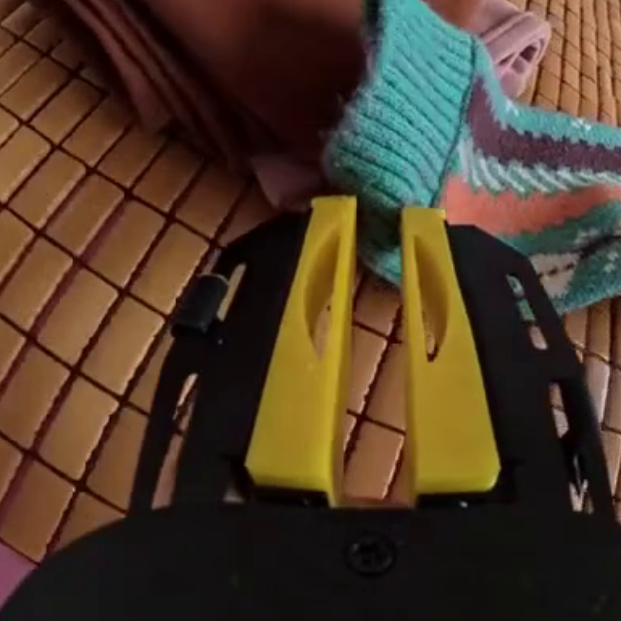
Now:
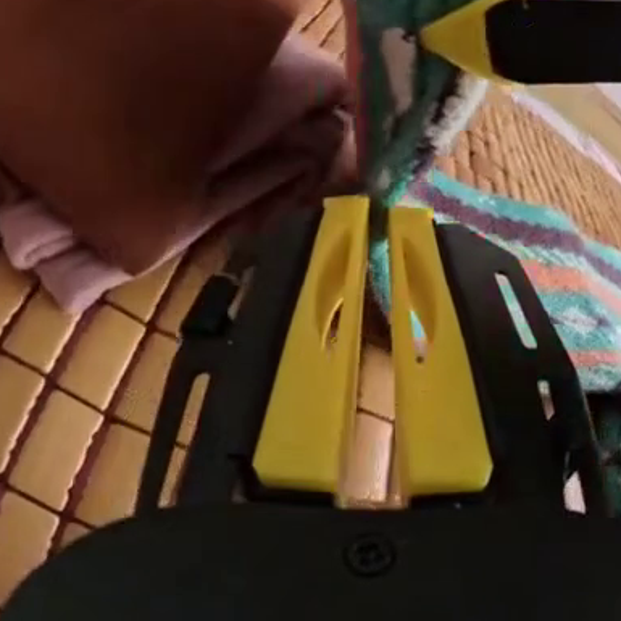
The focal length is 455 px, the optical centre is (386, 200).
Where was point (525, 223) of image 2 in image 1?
out of view
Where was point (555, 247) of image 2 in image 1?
out of view
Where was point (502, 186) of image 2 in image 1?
out of view
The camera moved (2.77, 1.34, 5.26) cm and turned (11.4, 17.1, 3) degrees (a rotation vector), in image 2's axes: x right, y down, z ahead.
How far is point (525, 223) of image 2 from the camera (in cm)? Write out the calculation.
Match in image 1: out of view, so can't triangulate
Depth ≈ 40.1 cm
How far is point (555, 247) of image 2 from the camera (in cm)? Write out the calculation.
Match in image 1: out of view, so can't triangulate
Depth ≈ 39.8 cm
